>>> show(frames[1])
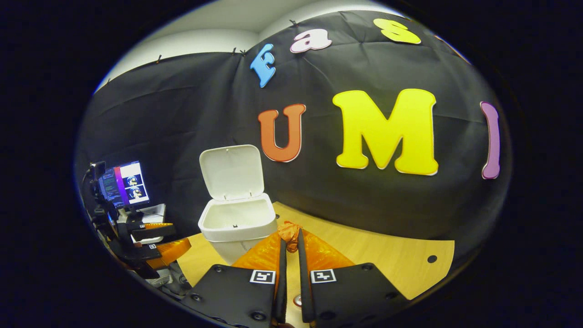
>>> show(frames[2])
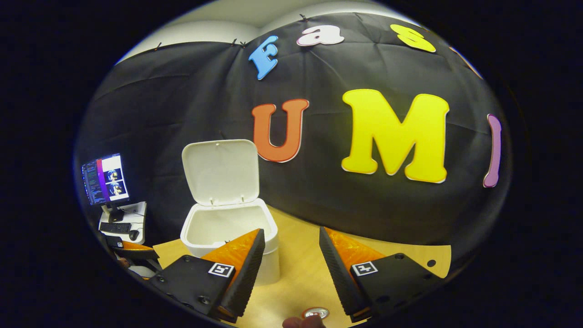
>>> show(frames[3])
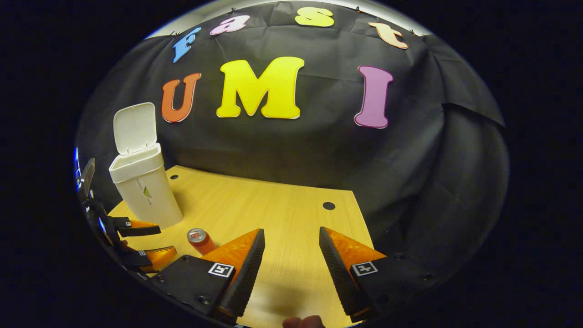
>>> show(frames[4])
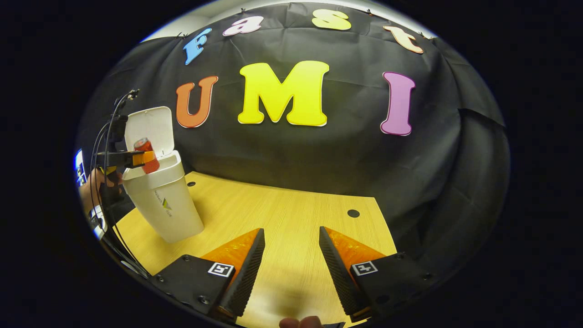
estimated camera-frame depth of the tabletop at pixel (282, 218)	0.50 metres
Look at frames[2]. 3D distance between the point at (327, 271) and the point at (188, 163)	0.57 metres
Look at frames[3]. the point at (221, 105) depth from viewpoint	0.51 metres
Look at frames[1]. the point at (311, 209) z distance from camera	0.69 metres
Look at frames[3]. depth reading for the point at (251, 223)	0.45 metres
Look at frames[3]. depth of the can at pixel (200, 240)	0.25 metres
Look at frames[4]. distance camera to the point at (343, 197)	0.66 metres
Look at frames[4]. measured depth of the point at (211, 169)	0.70 metres
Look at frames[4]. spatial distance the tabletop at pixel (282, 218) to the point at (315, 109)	0.46 metres
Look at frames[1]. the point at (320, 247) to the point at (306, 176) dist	0.53 metres
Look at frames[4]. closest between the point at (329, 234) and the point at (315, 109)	the point at (329, 234)
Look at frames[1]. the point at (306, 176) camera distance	0.62 metres
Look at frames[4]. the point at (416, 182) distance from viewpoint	0.51 metres
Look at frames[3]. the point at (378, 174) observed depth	0.60 metres
